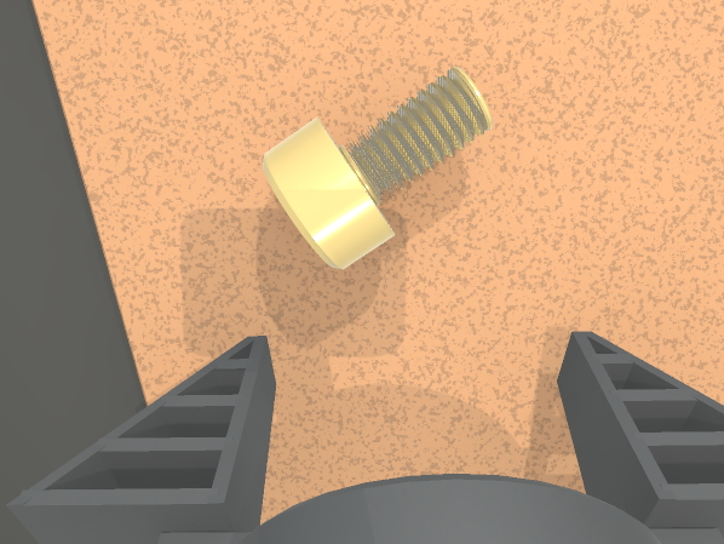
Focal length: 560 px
**Question:** How far is the bolt at 401,143 away from the box at 481,238? Measure in millimetres.
**Answer:** Roughly 37 mm

**Question:** Using depth, how far is the spot at pixel 156,255 from the spot at pixel 327,155? Measure in millimetres.
**Answer:** Roughly 59 mm

**Question:** How far from the spot at pixel 3,0 is the spot at pixel 559,68? Measure in millimetres.
**Answer:** Roughly 150 mm

